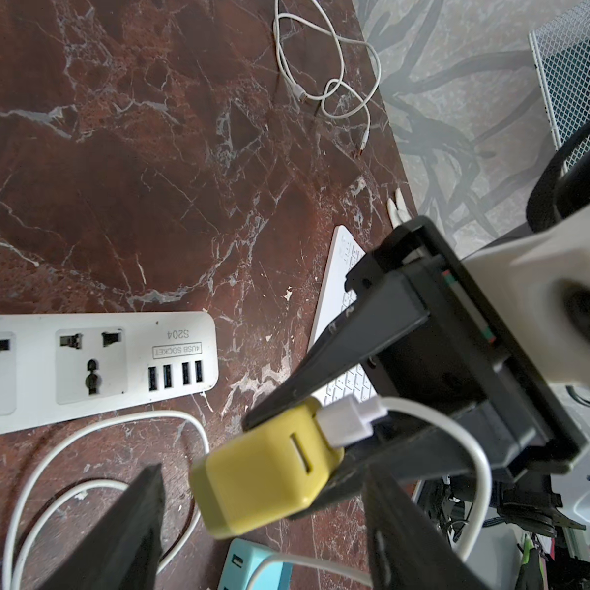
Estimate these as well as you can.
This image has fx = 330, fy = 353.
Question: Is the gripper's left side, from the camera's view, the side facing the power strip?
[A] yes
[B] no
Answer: A

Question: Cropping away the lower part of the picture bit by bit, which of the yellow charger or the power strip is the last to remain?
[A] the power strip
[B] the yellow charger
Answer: A

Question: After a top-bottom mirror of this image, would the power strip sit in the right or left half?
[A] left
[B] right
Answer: A

